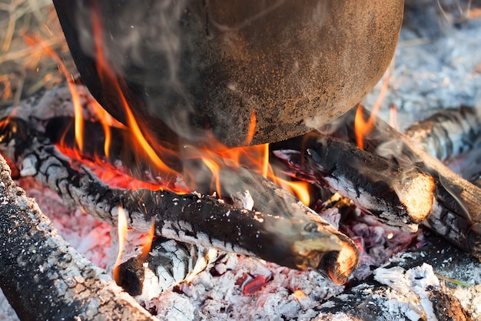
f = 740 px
Answer this for the image: pixel 305,3 closer to the camera than pixel 78,239?
=> Yes
The firewood near 367,181: less than 1 m from camera?
=> Yes
Find the distance between pixel 17,220 and the camera.
=> 0.539 m
Find the depth of the burning log near 412,159.
=> 0.613 m
